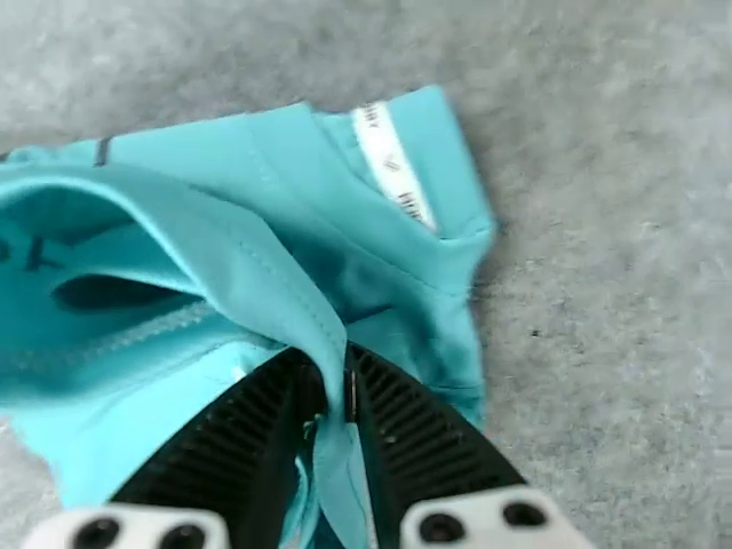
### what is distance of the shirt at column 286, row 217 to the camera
15.8 centimetres

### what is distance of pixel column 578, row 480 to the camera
21.9 centimetres

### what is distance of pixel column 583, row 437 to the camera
21.5 centimetres

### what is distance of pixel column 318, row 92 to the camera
17.9 centimetres

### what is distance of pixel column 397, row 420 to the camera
10.0 centimetres

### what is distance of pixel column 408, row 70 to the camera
17.9 centimetres

